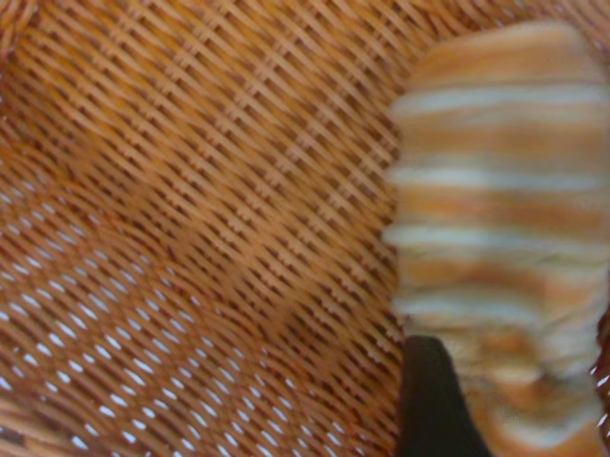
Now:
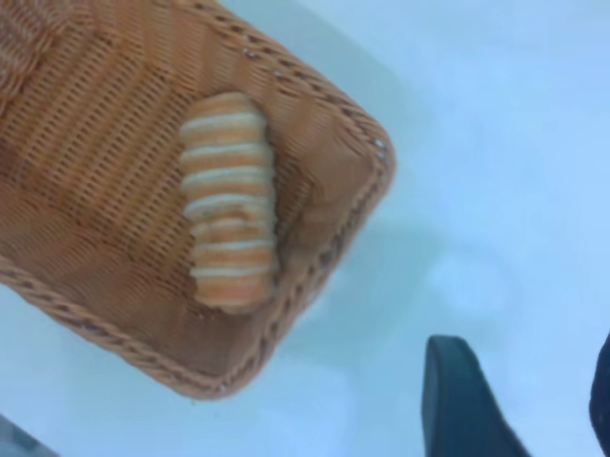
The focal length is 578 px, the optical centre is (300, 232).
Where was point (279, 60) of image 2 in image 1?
out of view
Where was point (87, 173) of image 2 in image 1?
[192, 161]
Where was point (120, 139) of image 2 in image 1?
[261, 95]
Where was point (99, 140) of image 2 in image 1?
[220, 93]
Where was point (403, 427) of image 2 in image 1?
out of view
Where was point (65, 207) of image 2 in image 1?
[146, 223]
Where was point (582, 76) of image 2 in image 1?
out of view
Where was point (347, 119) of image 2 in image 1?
out of view
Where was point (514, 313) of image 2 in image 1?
out of view
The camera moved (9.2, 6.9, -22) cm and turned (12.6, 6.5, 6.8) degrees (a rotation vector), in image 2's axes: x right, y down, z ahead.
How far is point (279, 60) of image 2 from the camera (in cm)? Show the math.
Same point in image 1: out of view, so can't triangulate
Depth: about 35.6 cm
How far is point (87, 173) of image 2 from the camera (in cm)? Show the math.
Same point in image 1: (192, 161)
Lens distortion: small
Without the rotation = (192, 161) rotated by (-12.6, -6.5, -6.8) degrees = (122, 306)
Parallax in y = 306 - 173 = 133 px
Pixels from centre = 306 - 232 = 74 px
Depth = (focal length * move down - pixels from centre * move ahead) / parallax = (578 * 6.9 - 74 * (-22)) / 133 = (3988.2 - (-1628)) / 133 = 5616.2 / 133 = 42.2 cm
